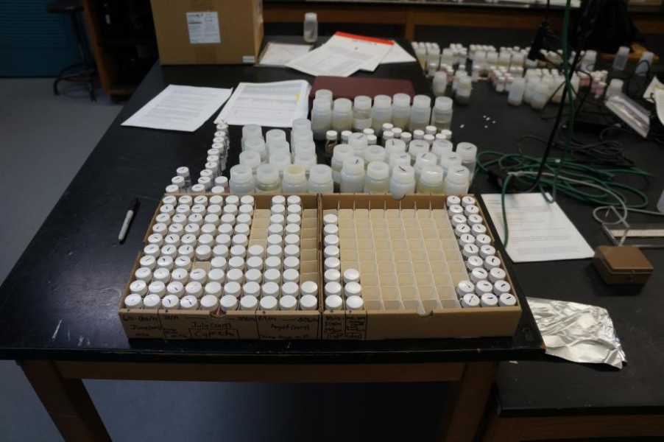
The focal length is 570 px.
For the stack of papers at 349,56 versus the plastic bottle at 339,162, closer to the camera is the plastic bottle.
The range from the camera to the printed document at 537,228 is 1.48 metres.
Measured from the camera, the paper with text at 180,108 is 1.84 metres away.
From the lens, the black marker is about 1.33 metres away.
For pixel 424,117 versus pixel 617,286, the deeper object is pixel 424,117.
